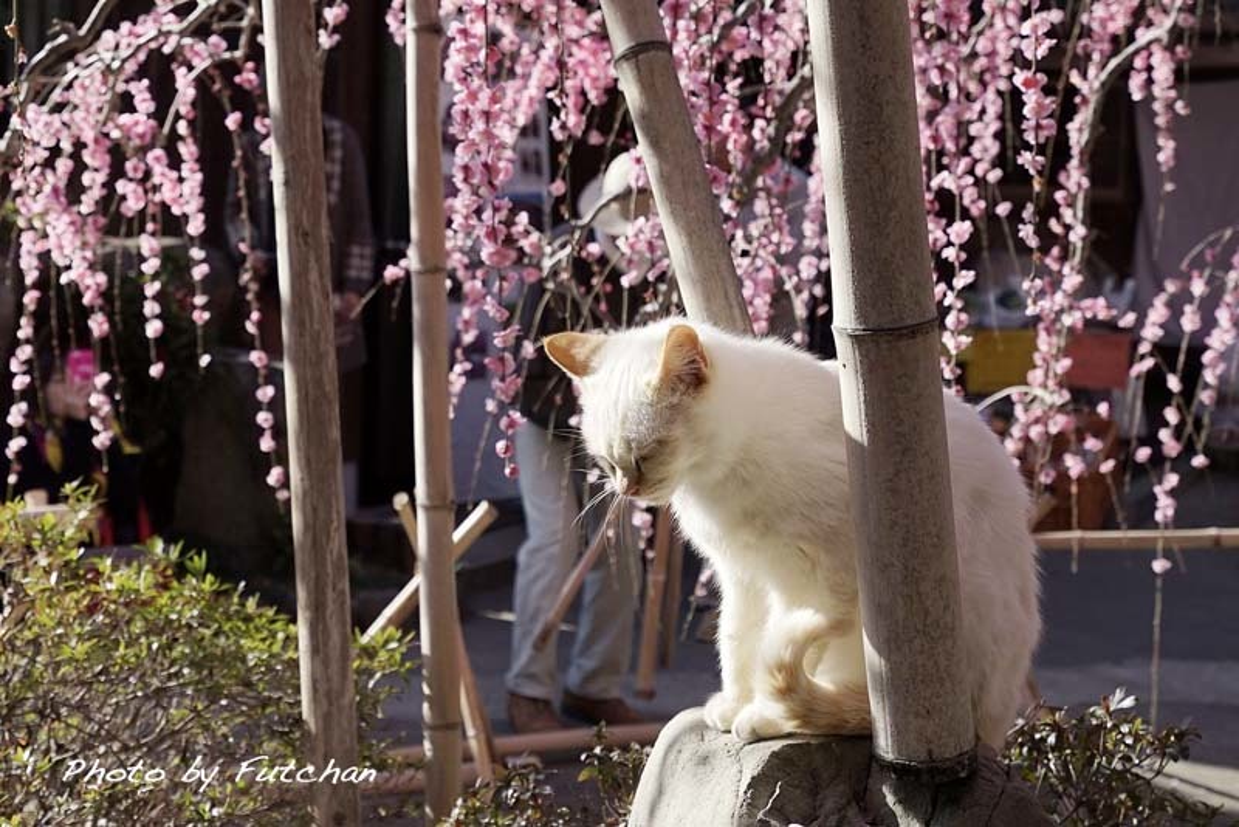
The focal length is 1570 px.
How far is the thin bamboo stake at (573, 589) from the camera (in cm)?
485.9
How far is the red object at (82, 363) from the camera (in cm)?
603.9
